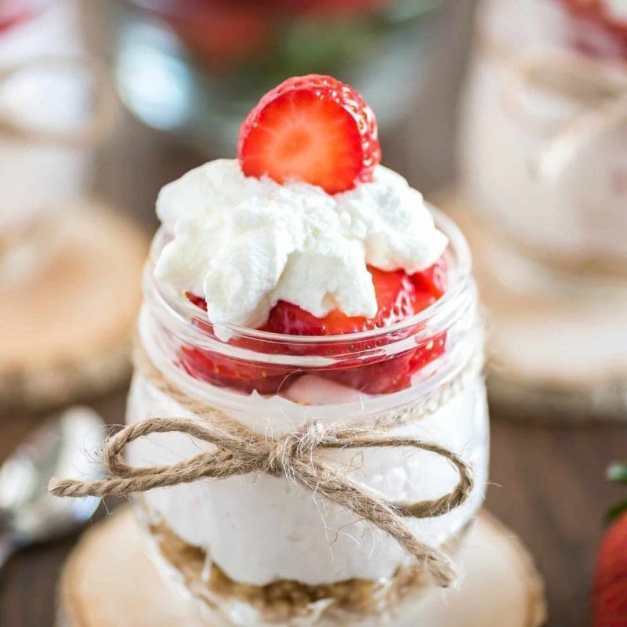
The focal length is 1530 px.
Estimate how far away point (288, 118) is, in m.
0.34
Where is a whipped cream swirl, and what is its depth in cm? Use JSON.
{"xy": [289, 241], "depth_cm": 32.5}
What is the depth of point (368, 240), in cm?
33.5
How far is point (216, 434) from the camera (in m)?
0.32
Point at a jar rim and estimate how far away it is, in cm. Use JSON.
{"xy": [230, 330], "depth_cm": 32.2}
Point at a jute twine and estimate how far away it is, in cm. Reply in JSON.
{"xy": [287, 463], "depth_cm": 31.8}
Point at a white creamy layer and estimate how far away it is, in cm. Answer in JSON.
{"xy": [293, 512], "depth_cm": 33.3}
